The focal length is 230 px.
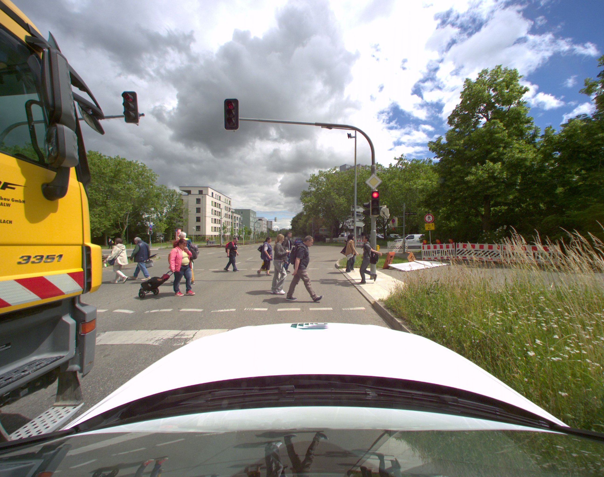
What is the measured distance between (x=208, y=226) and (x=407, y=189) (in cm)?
6190

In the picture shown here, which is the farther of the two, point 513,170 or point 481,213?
point 481,213

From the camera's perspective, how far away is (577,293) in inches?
128

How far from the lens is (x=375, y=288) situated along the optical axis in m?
6.54

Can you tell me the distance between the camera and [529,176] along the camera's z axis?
12.3m

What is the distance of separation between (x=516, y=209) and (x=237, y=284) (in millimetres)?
20059

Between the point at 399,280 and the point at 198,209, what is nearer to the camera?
the point at 399,280

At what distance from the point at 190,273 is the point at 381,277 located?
18.9 feet

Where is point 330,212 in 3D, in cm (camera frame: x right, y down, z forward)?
(500, -507, 4741)

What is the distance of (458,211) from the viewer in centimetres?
1872

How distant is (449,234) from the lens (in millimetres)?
17508

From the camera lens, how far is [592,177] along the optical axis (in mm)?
10232

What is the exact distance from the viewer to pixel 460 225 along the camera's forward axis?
62.2 ft

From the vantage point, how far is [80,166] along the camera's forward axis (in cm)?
147

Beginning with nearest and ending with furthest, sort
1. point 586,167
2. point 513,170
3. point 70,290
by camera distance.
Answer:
point 70,290
point 586,167
point 513,170

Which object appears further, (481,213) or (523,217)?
(481,213)

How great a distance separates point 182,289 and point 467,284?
6.55 m

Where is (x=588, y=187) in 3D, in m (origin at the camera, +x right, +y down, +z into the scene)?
(12.97, -2.26, 10.38)

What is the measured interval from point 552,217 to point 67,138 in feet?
54.8

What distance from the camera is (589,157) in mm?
12371

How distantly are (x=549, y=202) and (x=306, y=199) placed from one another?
3218 cm

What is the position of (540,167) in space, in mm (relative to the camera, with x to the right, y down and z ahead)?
(12799, -3781, 12366)

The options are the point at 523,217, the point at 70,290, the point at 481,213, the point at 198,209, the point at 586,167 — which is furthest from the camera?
the point at 198,209
